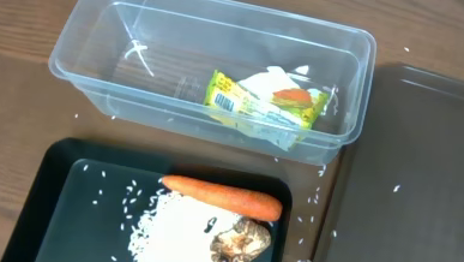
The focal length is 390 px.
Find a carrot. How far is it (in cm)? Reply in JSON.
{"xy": [245, 202], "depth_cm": 41.3}
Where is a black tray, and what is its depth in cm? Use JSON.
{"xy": [59, 256], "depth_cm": 41.5}
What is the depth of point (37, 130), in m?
0.468
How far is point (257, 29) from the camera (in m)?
0.440
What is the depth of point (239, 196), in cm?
41.7
